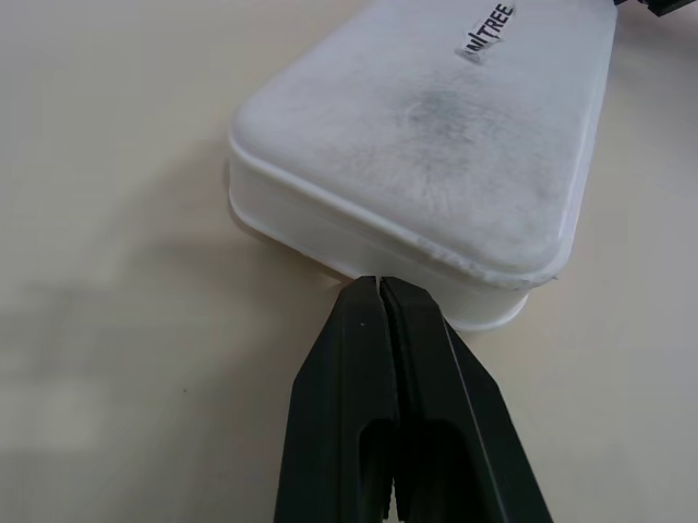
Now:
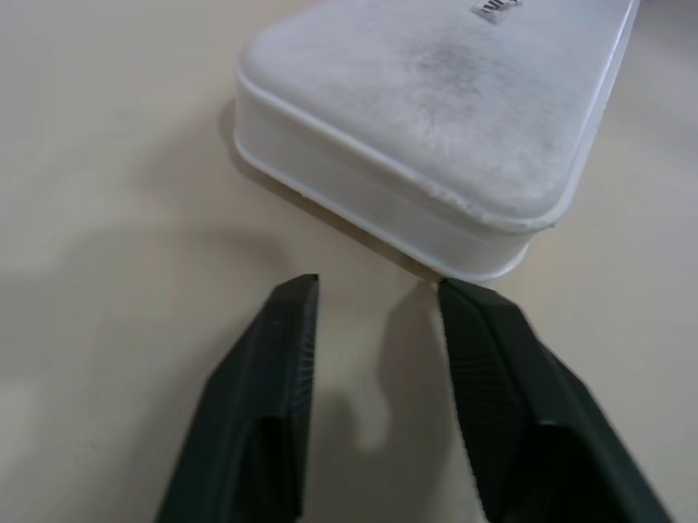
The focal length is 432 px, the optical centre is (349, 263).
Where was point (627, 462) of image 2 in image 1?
on the gripper
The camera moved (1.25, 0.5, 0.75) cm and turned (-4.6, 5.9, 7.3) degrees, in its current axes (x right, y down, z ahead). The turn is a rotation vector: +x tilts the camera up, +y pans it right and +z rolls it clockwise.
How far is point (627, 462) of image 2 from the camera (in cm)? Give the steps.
Same point in image 1: it moves with the camera, so can't triangulate
Depth: about 6.1 cm
